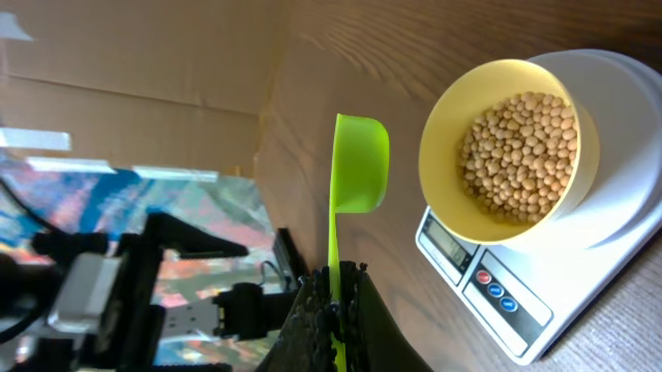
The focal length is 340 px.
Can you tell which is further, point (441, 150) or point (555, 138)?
point (441, 150)

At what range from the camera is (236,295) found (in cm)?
55.3

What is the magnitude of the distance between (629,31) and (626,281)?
166mm

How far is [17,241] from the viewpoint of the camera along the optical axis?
0.928 metres

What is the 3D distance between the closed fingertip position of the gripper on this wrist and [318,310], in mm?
17

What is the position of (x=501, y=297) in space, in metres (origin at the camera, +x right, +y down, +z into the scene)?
(0.141, 0.092, 0.271)

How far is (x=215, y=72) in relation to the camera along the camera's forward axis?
0.884m

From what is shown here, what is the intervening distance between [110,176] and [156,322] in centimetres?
82.1

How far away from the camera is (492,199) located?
0.251 meters

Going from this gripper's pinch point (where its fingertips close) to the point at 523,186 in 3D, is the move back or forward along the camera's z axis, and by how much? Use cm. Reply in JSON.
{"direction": "forward", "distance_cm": 13.3}

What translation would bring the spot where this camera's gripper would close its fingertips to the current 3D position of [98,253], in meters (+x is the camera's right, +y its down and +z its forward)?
(-0.145, 0.009, 0.116)

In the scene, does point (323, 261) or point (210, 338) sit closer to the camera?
point (210, 338)

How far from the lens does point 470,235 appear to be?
0.229 m

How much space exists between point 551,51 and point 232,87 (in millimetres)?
805

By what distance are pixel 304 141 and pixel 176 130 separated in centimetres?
44.3

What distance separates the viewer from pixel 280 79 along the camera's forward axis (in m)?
0.881

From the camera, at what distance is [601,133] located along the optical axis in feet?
0.650

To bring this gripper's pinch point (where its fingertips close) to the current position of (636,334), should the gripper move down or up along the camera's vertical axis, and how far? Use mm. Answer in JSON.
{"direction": "down", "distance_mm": 59}

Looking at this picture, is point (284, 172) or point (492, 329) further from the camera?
point (284, 172)

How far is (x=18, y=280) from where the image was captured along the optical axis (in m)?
0.238

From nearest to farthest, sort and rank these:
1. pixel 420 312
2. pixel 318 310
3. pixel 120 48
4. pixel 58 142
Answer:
pixel 318 310 → pixel 420 312 → pixel 120 48 → pixel 58 142

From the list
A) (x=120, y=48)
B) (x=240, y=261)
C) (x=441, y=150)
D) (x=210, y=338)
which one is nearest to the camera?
(x=441, y=150)

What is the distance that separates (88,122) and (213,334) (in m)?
0.674

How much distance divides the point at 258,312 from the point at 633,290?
48.4 centimetres

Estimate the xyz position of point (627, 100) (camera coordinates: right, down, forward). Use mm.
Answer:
(171, -48, 190)

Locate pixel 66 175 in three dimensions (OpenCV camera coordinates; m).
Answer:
(-0.708, -0.025, 0.901)

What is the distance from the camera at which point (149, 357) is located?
0.892ft
